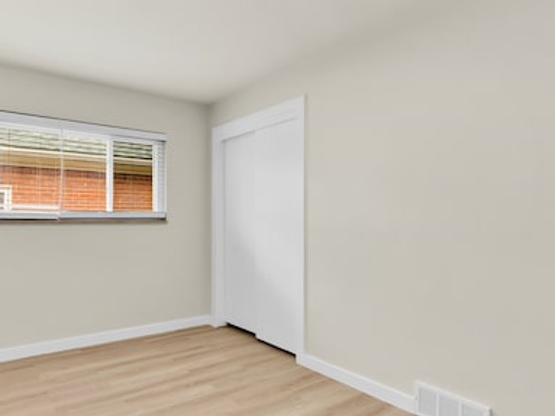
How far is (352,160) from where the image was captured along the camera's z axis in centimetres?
290

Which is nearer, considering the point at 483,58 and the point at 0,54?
the point at 483,58

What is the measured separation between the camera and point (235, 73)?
3.46m

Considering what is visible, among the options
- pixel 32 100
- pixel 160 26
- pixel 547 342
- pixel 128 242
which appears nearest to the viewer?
pixel 547 342

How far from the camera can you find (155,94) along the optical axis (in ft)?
12.9

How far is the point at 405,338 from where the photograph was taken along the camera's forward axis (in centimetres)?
258

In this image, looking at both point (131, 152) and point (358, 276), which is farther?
point (131, 152)

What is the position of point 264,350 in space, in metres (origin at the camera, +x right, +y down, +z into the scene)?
(-0.14, 1.27, 3.58)

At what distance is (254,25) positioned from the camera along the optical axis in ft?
8.58

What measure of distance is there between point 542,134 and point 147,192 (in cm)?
329

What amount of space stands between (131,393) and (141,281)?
55.1 inches

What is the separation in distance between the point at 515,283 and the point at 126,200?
3232 millimetres

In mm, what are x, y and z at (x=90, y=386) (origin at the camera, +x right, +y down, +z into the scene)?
(-1307, 1237, 2673)

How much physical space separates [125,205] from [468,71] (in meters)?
3.08

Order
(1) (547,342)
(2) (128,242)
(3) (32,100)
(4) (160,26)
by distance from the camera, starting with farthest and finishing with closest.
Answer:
(2) (128,242), (3) (32,100), (4) (160,26), (1) (547,342)

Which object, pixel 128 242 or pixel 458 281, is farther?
pixel 128 242

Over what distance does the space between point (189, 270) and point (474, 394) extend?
2829 mm

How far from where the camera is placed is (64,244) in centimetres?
337

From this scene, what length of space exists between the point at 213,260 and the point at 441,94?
281 centimetres

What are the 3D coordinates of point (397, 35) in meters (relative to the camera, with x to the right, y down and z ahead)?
(0.75, -1.10, 2.62)

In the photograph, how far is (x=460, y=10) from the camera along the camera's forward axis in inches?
92.0

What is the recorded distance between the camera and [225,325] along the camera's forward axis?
430 centimetres

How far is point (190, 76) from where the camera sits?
3470 millimetres
